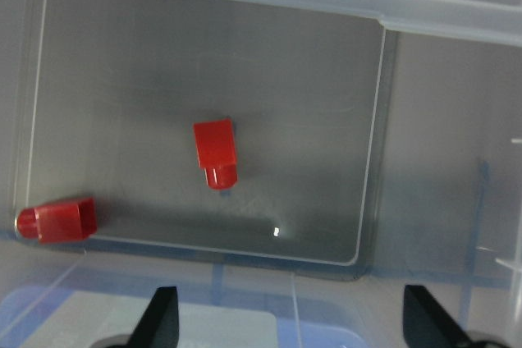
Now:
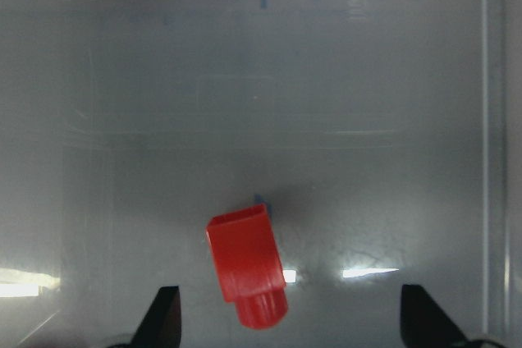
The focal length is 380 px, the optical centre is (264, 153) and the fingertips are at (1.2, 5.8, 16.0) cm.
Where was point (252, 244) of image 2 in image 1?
[220, 136]
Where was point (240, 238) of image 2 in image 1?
[213, 132]
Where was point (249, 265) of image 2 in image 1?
[217, 148]
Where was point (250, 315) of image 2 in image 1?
[214, 178]
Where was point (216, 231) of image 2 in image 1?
[199, 127]
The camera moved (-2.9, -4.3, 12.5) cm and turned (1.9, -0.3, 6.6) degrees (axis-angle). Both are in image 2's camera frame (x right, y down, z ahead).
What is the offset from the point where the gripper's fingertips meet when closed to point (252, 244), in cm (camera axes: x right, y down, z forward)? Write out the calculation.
Same point in image 1: (220, 136)
Lens distortion: small
Corrected for the turn = (220, 136) rotated by (-1.9, 0.3, -6.6) degrees = (221, 154)
Shift in y = 154 - 244 = -90 px
Pixels from centre = 154 - 153 = 1 px
Depth = (focal length * move down - pixels from centre * move ahead) / shift = (380 * (-4.3) - 1 * 12.5) / (-90) = (-1634 - 12.5) / (-90) = -1646.5 / (-90) = 18.3 cm
Right of the camera = (x - centre x) * depth / focal length = (252 - 264) * 18.3 / 380 = -0.6 cm
Down from the camera = (y - centre y) * depth / focal length = (244 - 153) * 18.3 / 380 = 4.4 cm
From the fingertips = (right, down, depth) - fingertips = (-0.6, 4.4, 18.3) - (1.2, 5.8, 16.0) = (-1.8, -1.4, 2.3) cm
Between the fingers? no
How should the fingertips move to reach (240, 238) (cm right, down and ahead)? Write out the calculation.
Same point in image 1: (213, 132)
Lens distortion: small
Corrected for the turn = (213, 132) rotated by (-1.9, 0.3, -6.6) degrees = (214, 150)
Shift in y = 150 - 238 = -88 px
Pixels from centre = 150 - 153 = -3 px
Depth = (focal length * move down - pixels from centre * move ahead) / shift = (380 * (-4.3) - (-3) * 12.5) / (-88) = (-1634 - (-37.5)) / (-88) = -1596.5 / (-88) = 18.1 cm
Right of the camera = (x - centre x) * depth / focal length = (240 - 264) * 18.1 / 380 = -1.1 cm
Down from the camera = (y - centre y) * depth / focal length = (238 - 153) * 18.1 / 380 = 4.0 cm
From the fingertips = (right, down, depth) - fingertips = (-1.1, 4.0, 18.1) - (1.2, 5.8, 16.0) = (-2.3, -1.8, 2.1) cm
Between the fingers? no
